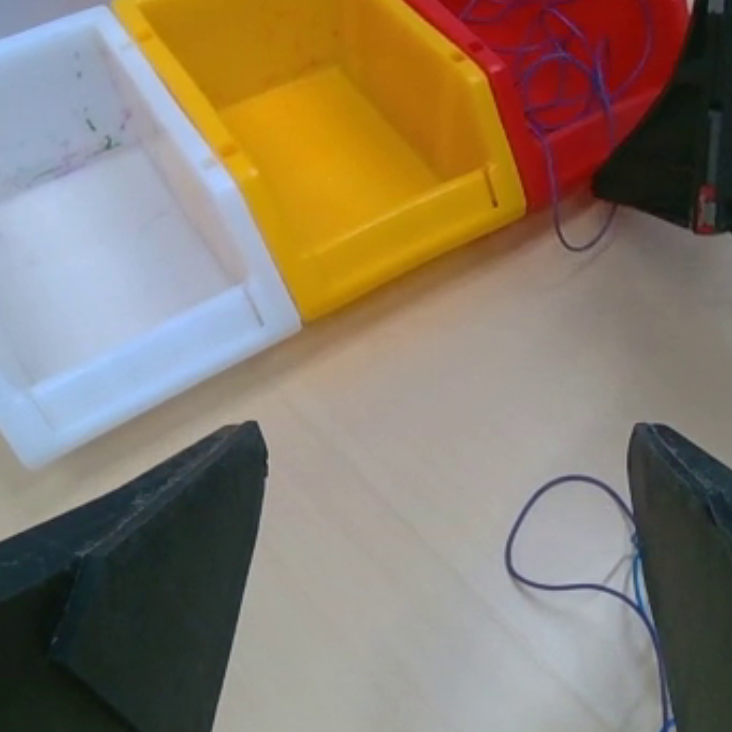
(1) To set a sponge in the opposite half of the image from the white bin at [93, 271], should the robot put it in the left or right half?
Solution: right
(2) Would someone who claims the white bin at [93, 271] lies left of the image centre be mistaken?
Solution: no
